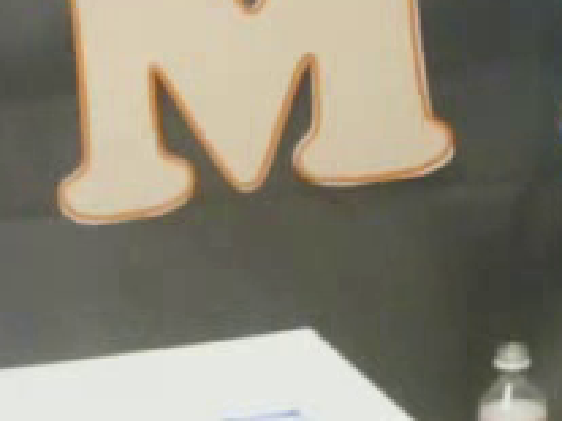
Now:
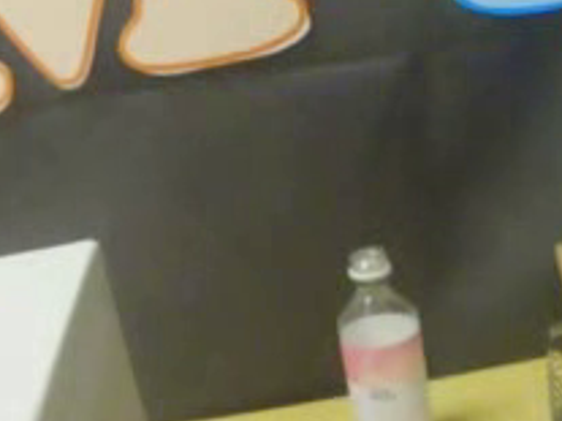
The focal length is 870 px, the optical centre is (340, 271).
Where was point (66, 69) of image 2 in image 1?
[246, 173]
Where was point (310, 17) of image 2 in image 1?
[454, 147]
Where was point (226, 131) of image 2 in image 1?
[366, 237]
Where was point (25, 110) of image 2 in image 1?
[199, 205]
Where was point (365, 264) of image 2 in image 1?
[508, 357]
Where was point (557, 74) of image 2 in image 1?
out of view
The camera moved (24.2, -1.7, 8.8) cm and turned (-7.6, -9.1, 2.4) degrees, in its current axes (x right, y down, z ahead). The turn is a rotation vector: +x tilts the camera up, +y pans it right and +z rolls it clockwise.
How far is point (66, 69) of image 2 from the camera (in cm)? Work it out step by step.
Same point in image 1: (246, 173)
Lens distortion: too large to triangulate
Estimated depth ≈ 64.6 cm
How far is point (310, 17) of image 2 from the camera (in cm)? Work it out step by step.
Same point in image 1: (454, 147)
Lens distortion: too large to triangulate
Estimated depth ≈ 65.3 cm
